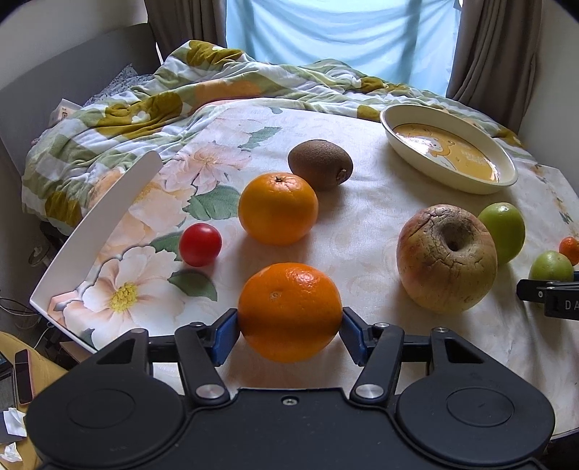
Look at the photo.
The distance from the camera to the big wrinkled apple at pixel (447, 262) is 13.4cm.
Relative to the camera, point (451, 80) sits at a depth of 103.3cm.
Depth-wise, of the kiwi at pixel (320, 165) and the rumpled quilt at pixel (181, 90), the nearer is the kiwi.
As the crow flies, the rumpled quilt at pixel (181, 90) to the big wrinkled apple at pixel (447, 262) is 96.5cm.
The real-world distance between the cherry tomato at pixel (200, 244) and the kiwi at pixel (320, 165) is approximately 11.9cm.
Point (451, 80) and point (67, 169) are 174.8cm apart.
